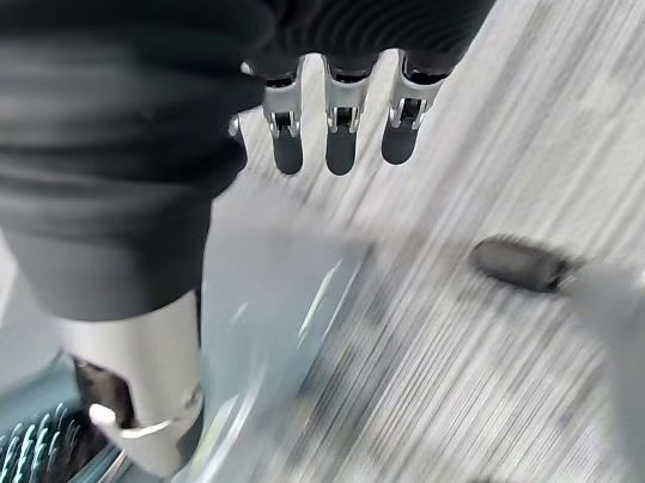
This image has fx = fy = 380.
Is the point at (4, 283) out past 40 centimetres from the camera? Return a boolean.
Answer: False
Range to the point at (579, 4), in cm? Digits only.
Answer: 55.9
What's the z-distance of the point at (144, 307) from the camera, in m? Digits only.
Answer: 0.069
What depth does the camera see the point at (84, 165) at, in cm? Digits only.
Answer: 5.6
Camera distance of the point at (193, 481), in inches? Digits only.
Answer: 19.4
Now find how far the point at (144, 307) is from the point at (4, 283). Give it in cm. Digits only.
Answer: 17.1
